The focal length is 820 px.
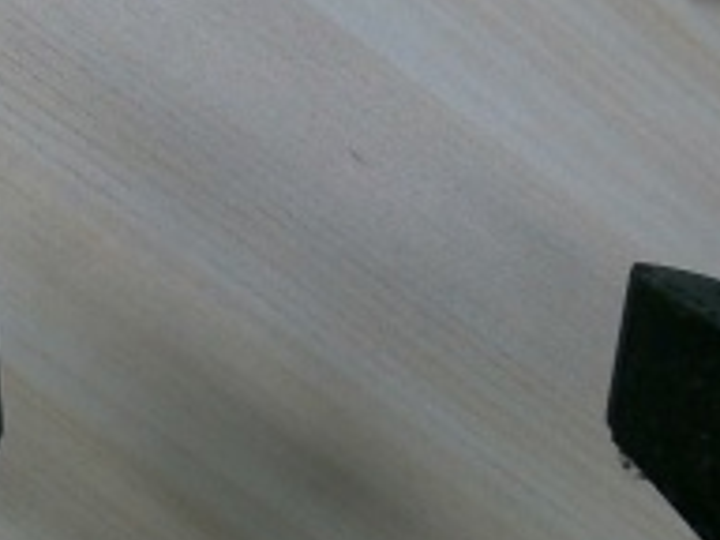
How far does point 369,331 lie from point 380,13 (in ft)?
0.188

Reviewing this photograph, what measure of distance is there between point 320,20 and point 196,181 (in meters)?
0.037

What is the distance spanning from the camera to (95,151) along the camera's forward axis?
0.131m

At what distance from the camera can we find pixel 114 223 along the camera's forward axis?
0.130 meters

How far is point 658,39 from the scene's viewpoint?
16.3 cm

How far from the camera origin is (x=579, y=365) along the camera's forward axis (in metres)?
0.151

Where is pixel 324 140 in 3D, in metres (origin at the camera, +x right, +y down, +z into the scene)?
(-0.007, -0.023, 0.142)

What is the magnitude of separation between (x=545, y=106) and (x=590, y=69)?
0.040 ft

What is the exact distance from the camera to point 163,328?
0.429 feet

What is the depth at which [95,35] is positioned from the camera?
0.437 feet

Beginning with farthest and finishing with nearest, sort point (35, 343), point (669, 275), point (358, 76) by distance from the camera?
1. point (358, 76)
2. point (35, 343)
3. point (669, 275)

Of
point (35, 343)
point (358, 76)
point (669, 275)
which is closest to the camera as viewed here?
point (669, 275)

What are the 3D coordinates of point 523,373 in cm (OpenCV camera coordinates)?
(2.7, 1.8, 14.8)

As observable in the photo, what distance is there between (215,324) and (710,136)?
10.0cm

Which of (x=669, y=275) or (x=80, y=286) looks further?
(x=80, y=286)

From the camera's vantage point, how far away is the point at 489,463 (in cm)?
14.4

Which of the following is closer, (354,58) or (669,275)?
(669,275)

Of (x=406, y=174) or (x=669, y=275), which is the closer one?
(x=669, y=275)

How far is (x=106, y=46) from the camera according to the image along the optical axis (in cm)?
13.3

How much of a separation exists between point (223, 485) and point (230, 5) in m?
0.082

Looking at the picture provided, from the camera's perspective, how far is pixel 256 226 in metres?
0.137

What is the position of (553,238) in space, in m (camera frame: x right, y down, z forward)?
(0.034, -0.006, 0.152)

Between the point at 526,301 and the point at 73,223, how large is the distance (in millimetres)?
79
